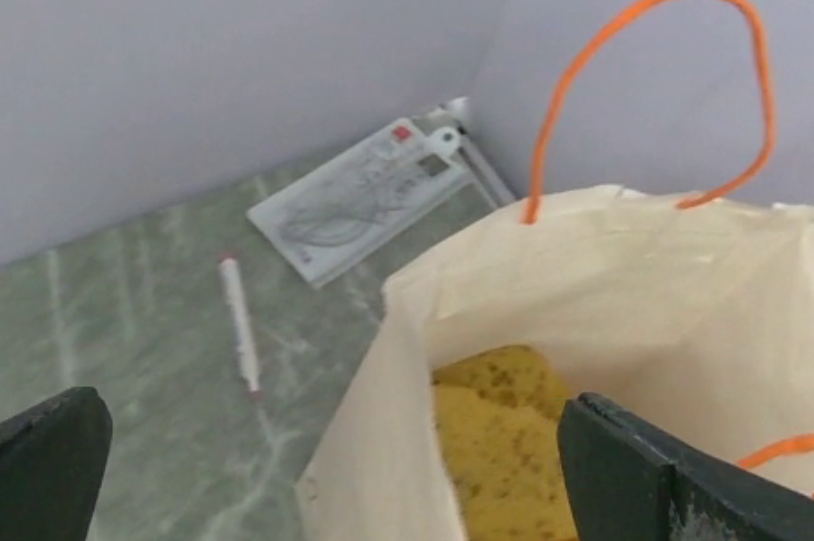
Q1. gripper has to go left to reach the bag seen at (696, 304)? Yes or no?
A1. No.

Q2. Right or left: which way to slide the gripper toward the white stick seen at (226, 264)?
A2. left

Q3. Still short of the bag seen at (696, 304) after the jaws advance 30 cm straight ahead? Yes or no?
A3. No.

